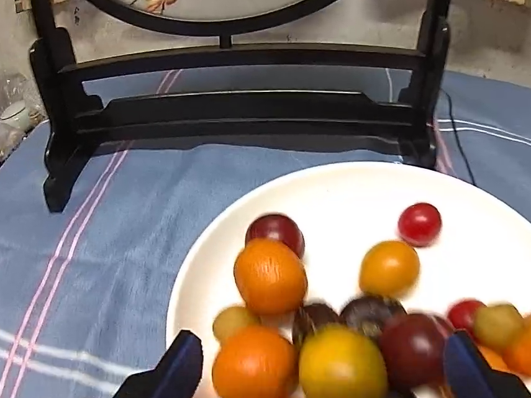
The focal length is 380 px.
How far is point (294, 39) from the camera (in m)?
0.910
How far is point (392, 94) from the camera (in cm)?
43.7
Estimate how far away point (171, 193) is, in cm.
30.3
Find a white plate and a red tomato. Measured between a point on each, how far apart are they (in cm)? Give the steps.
White plate: pixel (488, 254), depth ≈ 26.4 cm
Red tomato: pixel (419, 226), depth ≈ 26.0 cm
Offset in the image plane ≈ 5.9 cm
Depth offset = 26.4 - 26.0 = 0.4 cm
Distance = sqrt(offset in the image plane^2 + depth offset^2) = sqrt(5.9^2 + 0.4^2) = 5.9 cm
